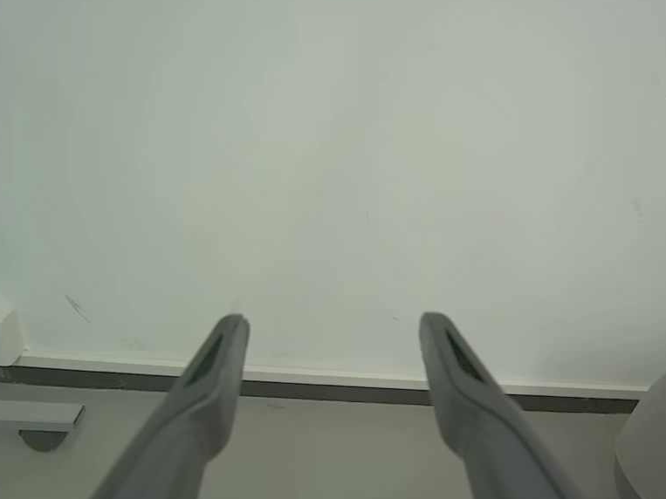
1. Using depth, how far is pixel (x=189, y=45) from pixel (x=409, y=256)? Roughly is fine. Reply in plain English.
~0.44m
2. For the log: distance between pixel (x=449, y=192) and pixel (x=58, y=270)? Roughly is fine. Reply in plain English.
Approximately 0.64m.
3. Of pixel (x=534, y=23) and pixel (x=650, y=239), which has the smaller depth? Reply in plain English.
That's pixel (x=534, y=23).
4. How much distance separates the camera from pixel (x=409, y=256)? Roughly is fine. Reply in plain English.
Roughly 0.70m.
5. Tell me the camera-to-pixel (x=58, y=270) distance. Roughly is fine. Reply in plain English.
About 0.67m.
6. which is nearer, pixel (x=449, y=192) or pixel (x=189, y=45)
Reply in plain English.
Should be pixel (x=189, y=45).
